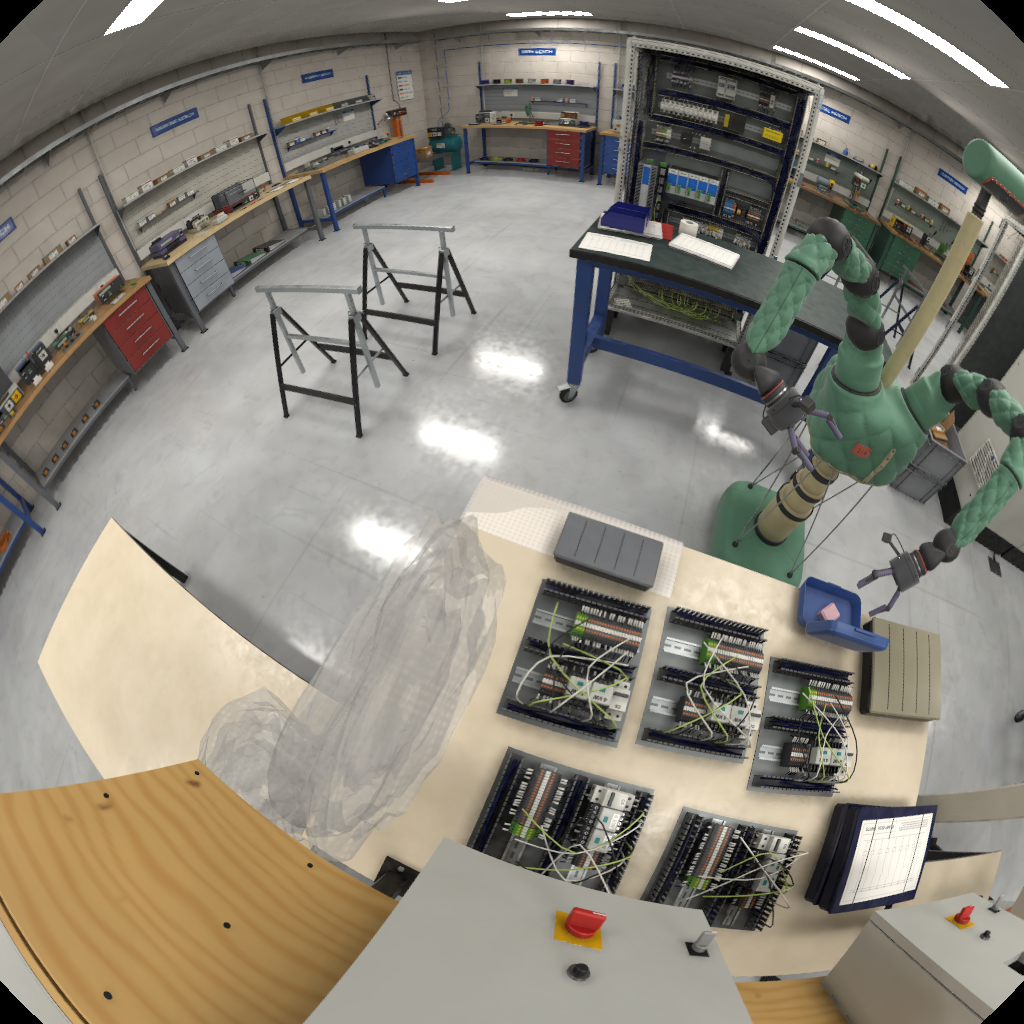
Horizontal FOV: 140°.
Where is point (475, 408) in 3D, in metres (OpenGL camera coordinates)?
(-0.204, 0.579, -2.288)

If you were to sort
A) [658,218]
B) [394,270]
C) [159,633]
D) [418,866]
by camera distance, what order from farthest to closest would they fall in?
[394,270], [658,218], [159,633], [418,866]

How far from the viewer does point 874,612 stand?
0.69 m

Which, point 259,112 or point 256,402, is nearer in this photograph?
point 256,402

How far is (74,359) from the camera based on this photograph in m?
2.20

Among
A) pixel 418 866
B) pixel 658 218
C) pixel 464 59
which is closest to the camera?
pixel 418 866

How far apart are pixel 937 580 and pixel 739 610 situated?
86.47 inches

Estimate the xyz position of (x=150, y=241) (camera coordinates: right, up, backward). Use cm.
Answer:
(-360.2, 269.5, -241.1)

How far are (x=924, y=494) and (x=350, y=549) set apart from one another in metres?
3.52

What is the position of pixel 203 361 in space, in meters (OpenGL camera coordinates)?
(-2.700, 1.317, -2.802)

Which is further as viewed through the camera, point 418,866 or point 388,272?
point 388,272

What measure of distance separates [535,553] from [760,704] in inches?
26.33

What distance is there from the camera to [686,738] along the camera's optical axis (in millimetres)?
763

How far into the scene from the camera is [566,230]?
369.0 centimetres

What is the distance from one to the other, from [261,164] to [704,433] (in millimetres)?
5569

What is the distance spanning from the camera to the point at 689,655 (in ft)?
2.80

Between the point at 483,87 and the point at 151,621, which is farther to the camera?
the point at 483,87

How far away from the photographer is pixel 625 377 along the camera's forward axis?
240.8 centimetres

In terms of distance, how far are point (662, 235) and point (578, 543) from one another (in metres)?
1.60

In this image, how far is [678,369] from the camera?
2.09 m

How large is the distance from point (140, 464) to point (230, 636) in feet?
7.73

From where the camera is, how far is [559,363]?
2.48 m

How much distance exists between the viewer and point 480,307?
2851 millimetres
